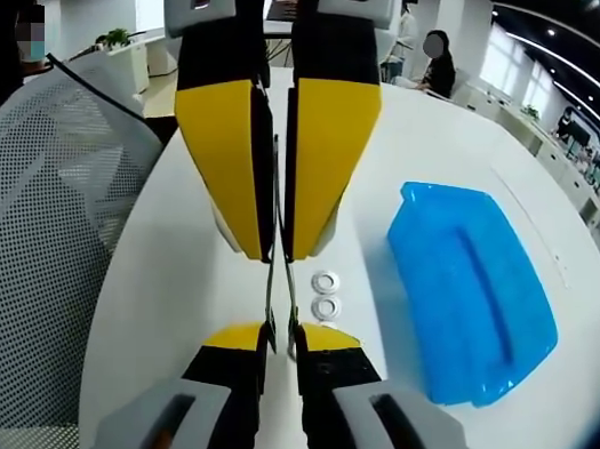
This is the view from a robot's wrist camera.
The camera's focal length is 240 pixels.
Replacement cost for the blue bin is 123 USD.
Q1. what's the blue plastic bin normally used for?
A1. It's used for holding and sorting small items or parts.

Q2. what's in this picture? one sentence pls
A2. A yellow and black gripper is over a white table in an office, with small metal rings, a plastic bin and a mesh chair nearby.

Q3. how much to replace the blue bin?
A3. 123 USD

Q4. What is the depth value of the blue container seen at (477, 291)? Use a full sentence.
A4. Relative to the camera, the blue container seen at (477, 291) sits at a depth of 17.2 cm.

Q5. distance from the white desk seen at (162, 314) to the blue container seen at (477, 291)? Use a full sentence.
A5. A straight line from the white desk seen at (162, 314) to the blue container seen at (477, 291) would be 25.6 cm long.

